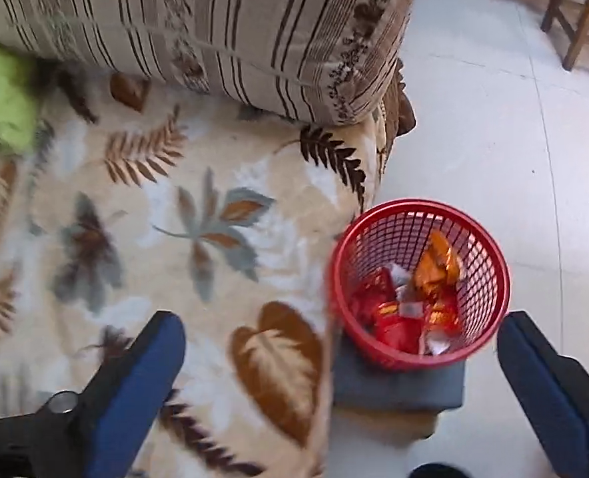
the surface at column 115, row 293 depth from viewpoint (m): 0.465
sensor-to-surface at column 451, row 124 distance (m): 1.131
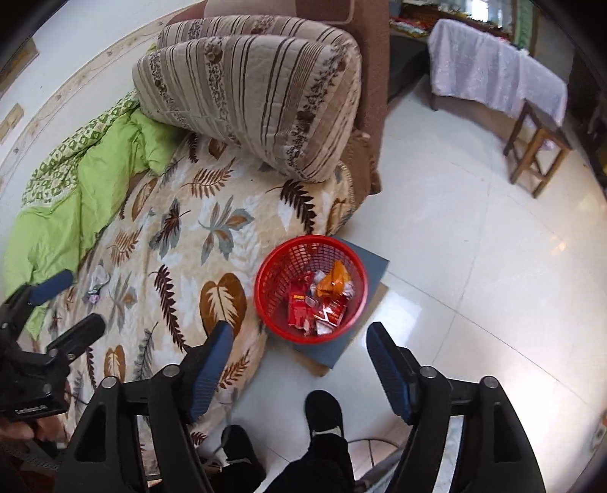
the surface at column 419, row 310 depth from viewpoint (m): 0.759
sensor-to-surface at column 378, row 176 distance (m): 0.653
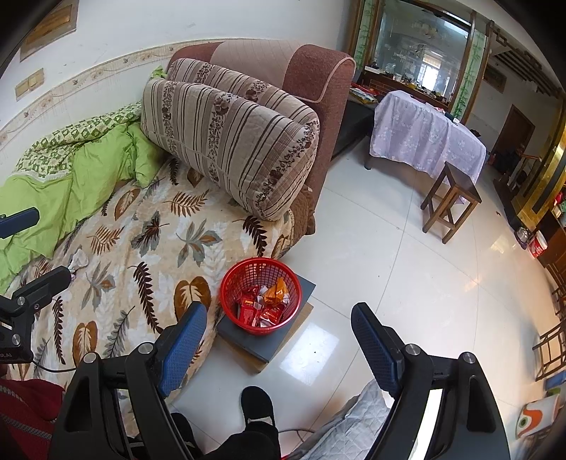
the surface at column 151, row 86 depth from viewpoint (m): 0.556
sensor-to-surface at column 211, row 407 distance (m): 0.651
